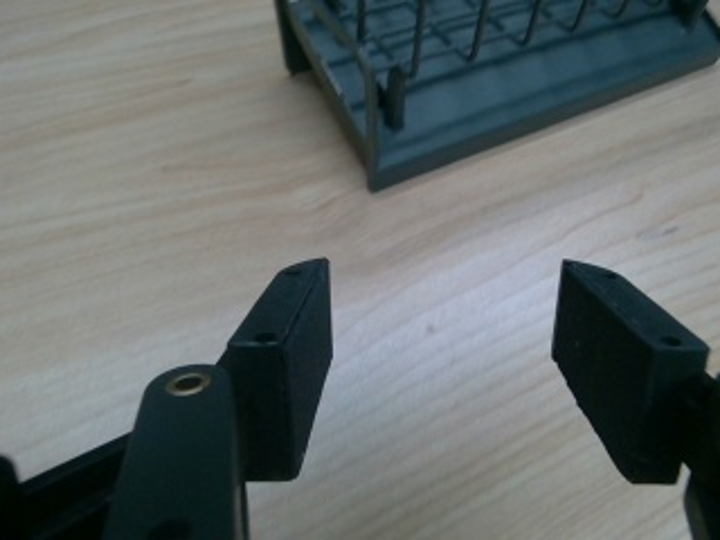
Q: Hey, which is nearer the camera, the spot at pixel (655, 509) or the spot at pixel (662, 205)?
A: the spot at pixel (655, 509)
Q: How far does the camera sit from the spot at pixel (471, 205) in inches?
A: 8.3in
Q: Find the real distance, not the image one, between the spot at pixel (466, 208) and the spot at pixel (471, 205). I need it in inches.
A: 0.1in
